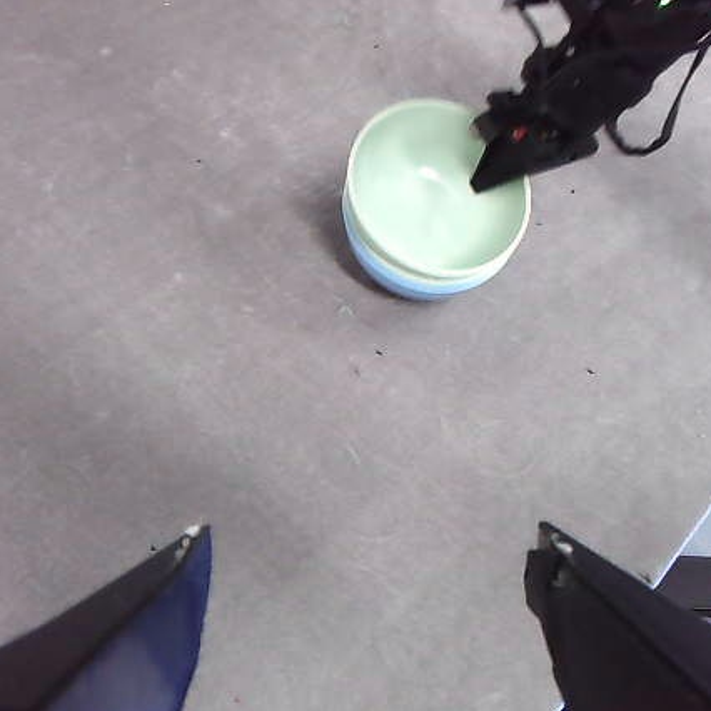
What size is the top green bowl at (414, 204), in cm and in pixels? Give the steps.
Physical size ≈ 13.6 cm
Edge pixels: (372, 119), (489, 264)
Apparent size = √((489 - 372)² + (264 - 119)²) = 186 px
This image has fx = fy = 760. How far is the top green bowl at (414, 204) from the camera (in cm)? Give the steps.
Distance from the camera = focal length · physical size / apparent size = 760 · 13.6 / 186 = 55.6 cm
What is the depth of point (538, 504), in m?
0.54
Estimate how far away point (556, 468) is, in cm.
55.4
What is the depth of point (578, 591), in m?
0.11
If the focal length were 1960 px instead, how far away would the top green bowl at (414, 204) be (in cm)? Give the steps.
Distance from the camera = focal length · physical size / apparent size = 1960 · 13.6 / 186 = 143.3 cm
